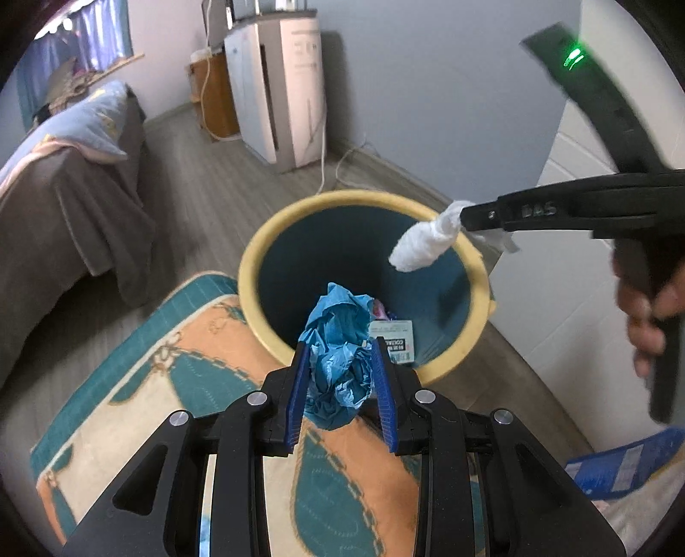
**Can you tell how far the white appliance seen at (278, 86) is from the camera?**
It's about 63.3 centimetres away.

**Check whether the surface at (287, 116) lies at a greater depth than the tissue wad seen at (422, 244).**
Yes

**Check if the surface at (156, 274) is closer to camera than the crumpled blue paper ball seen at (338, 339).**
No

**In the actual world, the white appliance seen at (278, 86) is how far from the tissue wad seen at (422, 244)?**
About 75.7 centimetres apart.

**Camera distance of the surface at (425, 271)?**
I'd estimate 35.8 centimetres.

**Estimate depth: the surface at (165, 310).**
Roughly 25.3 centimetres from the viewpoint.

